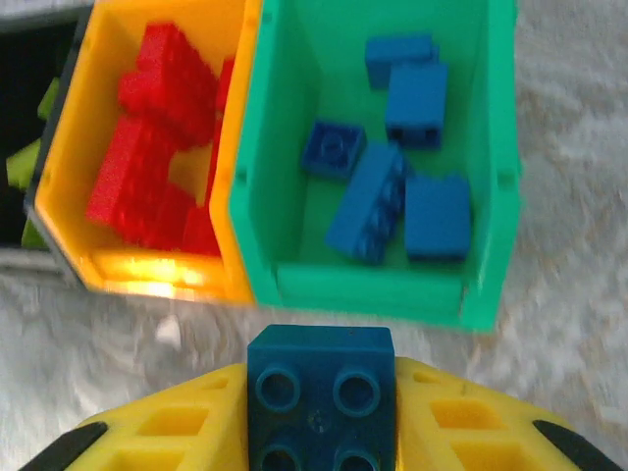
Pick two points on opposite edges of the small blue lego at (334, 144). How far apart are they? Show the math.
Real size ≈ 3.3 cm
Opposite edges: (325, 176), (341, 124)
Size in the image = sqrt((341 - 325)^2 + (176 - 124)^2) = 54 px
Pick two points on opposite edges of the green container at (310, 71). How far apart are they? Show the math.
Real size ≈ 12.0 cm
Opposite edges: (243, 134), (519, 168)
Size in the image = sqrt((519 - 243)^2 + (168 - 134)^2) = 278 px
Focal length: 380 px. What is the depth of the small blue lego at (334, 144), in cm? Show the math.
Distance = focal length * real size / size in the image = 380 * 3.3 / 54 = 23.2 cm
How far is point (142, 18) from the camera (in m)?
0.241
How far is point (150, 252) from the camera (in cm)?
22.5
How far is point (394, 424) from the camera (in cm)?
7.4
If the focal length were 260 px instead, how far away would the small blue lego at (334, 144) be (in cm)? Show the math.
Distance = focal length * real size / size in the image = 260 * 3.3 / 54 = 15.9 cm
